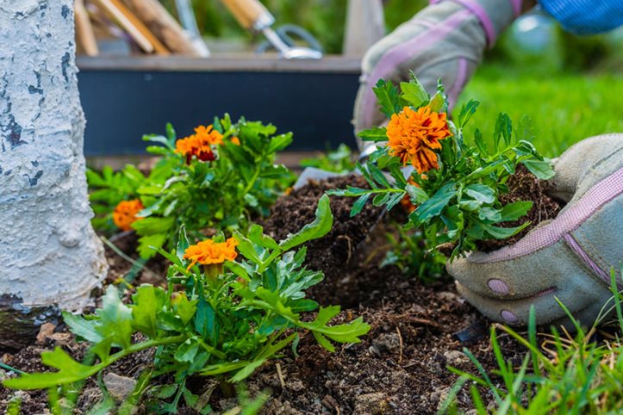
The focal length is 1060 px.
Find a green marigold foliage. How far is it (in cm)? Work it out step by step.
Location: (454, 176)
Endpoints: (359, 134), (530, 207)
Apparent size = sqrt((530 - 359)^2 + (207 - 134)^2) = 186 px
Physical size: about 11.9 cm
Depth = focal length * physical size / apparent size = 1060 * 11.9 / 186 = 67.8 cm
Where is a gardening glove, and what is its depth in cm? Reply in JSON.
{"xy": [592, 236], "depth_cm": 67.3}
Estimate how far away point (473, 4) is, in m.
0.838
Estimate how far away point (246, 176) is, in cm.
79.8
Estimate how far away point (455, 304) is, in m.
0.766
